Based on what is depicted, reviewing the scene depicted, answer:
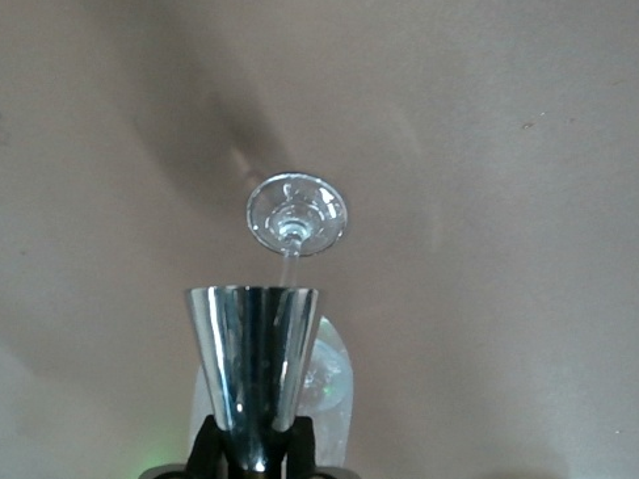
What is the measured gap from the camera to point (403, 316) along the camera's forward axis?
415 mm

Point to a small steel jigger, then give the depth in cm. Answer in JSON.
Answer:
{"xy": [253, 357], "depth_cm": 13.2}

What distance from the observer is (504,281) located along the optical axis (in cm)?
38.7

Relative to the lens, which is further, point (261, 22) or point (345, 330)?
point (345, 330)

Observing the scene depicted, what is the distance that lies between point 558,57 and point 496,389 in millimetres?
301

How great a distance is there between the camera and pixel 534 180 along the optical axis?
0.332 m

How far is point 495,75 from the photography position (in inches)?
11.52

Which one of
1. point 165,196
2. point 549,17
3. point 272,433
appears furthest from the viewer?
point 165,196

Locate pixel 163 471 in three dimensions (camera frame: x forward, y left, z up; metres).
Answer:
(0.121, 0.039, -0.058)

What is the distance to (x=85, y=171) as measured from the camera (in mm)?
341

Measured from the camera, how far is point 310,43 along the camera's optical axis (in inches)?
11.24

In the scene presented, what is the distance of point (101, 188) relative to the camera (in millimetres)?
350

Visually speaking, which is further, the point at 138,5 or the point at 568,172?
the point at 568,172

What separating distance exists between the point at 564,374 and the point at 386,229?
229 mm

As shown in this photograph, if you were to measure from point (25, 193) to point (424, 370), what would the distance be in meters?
0.356

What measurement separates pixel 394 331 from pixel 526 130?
192 millimetres

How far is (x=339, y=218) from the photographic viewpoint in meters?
0.356

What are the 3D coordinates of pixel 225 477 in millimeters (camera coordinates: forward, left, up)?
(138, 27, -67)
